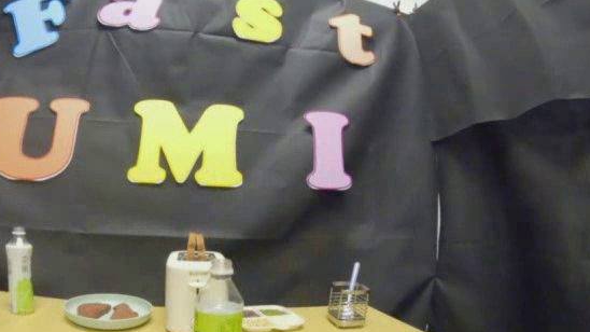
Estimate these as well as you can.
Prompt: Depth estimate for the spot at pixel (381,272), please.
Response: approx. 1082mm

Prompt: How much is the distance from the spot at pixel (359,106) to the small tray seen at (272,319)?
Response: approx. 827mm

Prompt: Which is nearer in depth, the white toaster seen at (186,289) or the small tray seen at (272,319)?
Response: the white toaster

Prompt: Tell me which of the spot at pixel (359,106) and the spot at pixel (89,146) sits nearer to the lens.
Response: the spot at pixel (89,146)

